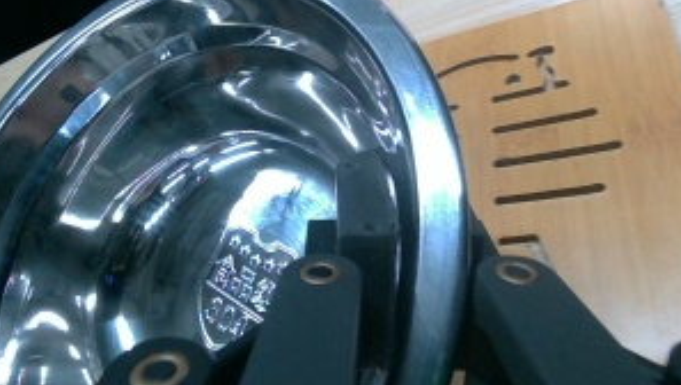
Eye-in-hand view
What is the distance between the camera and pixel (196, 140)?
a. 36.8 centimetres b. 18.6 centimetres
b. 18.6 centimetres
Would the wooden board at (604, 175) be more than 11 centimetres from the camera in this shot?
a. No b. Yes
b. Yes
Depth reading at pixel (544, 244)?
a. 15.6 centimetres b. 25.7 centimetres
a. 15.6 centimetres
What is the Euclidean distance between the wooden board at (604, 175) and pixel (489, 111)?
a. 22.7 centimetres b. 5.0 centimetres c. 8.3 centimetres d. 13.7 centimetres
b. 5.0 centimetres
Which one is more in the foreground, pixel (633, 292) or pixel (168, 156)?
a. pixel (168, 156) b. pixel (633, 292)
b. pixel (633, 292)
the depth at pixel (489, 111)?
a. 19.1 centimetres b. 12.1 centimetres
a. 19.1 centimetres
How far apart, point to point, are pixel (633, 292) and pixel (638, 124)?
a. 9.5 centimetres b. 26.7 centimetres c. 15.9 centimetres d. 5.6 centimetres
d. 5.6 centimetres
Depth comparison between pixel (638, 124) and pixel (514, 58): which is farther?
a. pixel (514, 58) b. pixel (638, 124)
a. pixel (514, 58)
